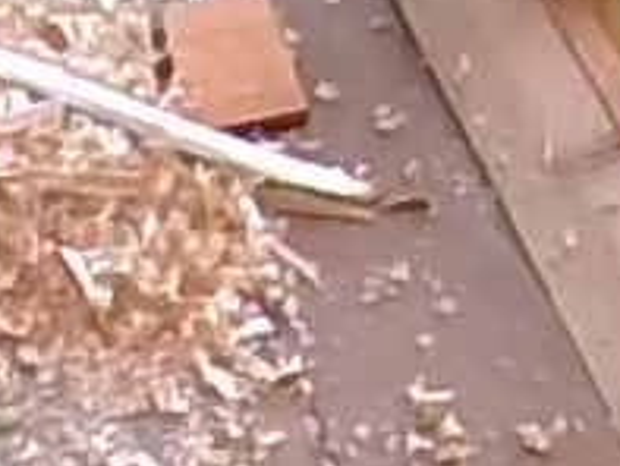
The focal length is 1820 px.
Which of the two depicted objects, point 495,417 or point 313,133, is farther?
point 313,133

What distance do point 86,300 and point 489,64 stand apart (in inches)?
7.42

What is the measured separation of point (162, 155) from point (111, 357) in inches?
3.08

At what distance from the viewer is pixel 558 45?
713mm

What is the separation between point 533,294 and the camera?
643mm

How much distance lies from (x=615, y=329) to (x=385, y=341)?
81mm

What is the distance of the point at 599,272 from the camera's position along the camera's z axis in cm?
65.0

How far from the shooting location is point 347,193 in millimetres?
658

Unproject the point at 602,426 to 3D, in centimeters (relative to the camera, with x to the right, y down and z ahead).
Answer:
(9.7, 6.4, 61.3)

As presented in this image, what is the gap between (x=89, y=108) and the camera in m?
0.657

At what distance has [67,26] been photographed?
0.690 m

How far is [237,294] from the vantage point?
631 millimetres

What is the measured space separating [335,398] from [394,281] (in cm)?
5.0

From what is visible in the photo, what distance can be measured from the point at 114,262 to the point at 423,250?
0.359 ft

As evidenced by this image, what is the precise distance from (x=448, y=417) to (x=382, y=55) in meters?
0.158

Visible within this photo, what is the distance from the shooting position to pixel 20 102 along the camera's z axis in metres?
0.652

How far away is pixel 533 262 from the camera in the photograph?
2.134ft

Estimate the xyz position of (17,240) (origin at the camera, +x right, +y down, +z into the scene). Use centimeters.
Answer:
(-10.1, 0.3, 62.5)

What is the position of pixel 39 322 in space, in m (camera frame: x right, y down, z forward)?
(-0.093, 0.031, 0.622)
